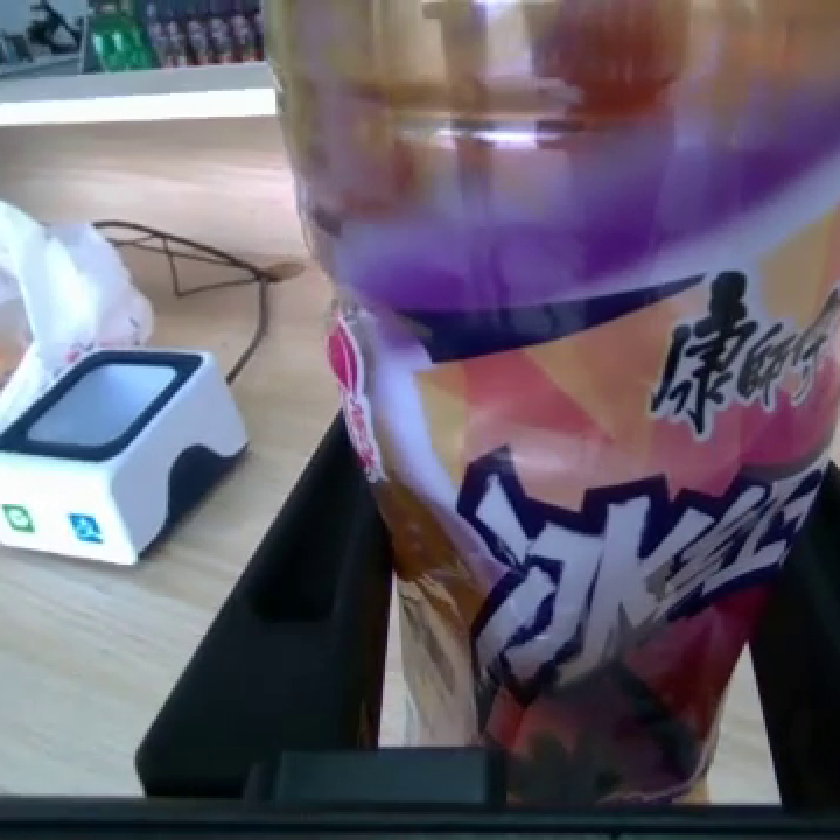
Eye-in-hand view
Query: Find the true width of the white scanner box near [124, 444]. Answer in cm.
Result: 14.0 centimetres
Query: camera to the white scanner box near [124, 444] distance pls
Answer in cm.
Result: 37.7 centimetres
